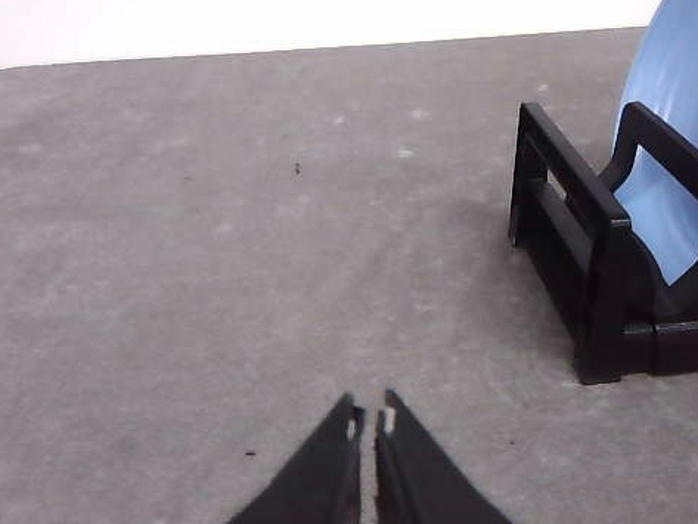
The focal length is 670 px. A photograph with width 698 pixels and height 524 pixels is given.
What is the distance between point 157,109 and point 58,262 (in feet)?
0.82

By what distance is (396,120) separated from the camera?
1.861ft

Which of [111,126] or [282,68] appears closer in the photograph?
[111,126]

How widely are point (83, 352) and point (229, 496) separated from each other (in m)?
0.13

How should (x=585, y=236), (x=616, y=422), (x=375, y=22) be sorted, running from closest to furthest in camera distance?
(x=616, y=422), (x=585, y=236), (x=375, y=22)

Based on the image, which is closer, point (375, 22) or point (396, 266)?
point (396, 266)

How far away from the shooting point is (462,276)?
377 millimetres

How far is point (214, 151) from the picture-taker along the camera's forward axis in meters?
0.54

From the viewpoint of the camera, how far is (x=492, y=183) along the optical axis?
1.516ft

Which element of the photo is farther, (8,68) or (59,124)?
(8,68)

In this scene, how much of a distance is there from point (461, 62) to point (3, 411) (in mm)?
526

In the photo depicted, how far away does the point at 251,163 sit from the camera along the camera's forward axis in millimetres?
516

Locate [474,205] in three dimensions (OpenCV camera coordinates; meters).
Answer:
(0.083, -0.037, 0.441)

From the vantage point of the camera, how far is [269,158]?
20.54 inches

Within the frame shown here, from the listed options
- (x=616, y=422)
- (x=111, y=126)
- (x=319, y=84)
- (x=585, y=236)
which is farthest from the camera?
(x=319, y=84)

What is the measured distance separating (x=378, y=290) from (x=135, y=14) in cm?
51.2

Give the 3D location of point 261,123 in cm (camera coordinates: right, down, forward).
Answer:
(-7.5, -12.0, 58.1)

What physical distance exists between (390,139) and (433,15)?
0.25 meters

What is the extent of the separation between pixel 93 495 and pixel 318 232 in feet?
0.68

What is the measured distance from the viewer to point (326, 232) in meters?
0.42

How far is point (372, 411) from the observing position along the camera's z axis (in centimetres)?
11.3

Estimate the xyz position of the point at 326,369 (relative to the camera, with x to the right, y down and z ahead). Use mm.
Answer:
(-11, 52, 322)

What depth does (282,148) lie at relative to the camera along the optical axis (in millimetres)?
536
